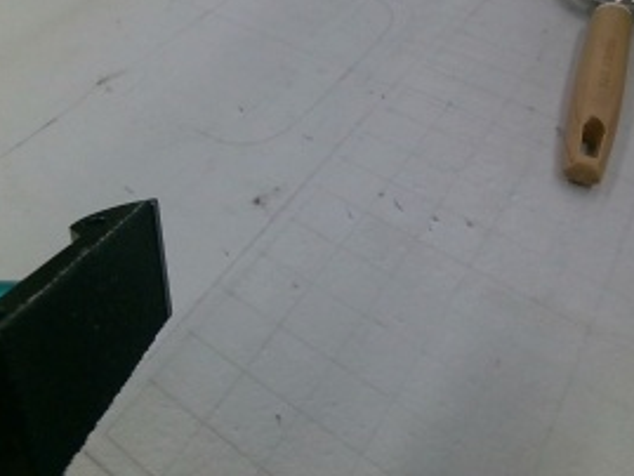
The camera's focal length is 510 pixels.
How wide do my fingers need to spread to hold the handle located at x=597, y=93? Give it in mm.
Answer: 22
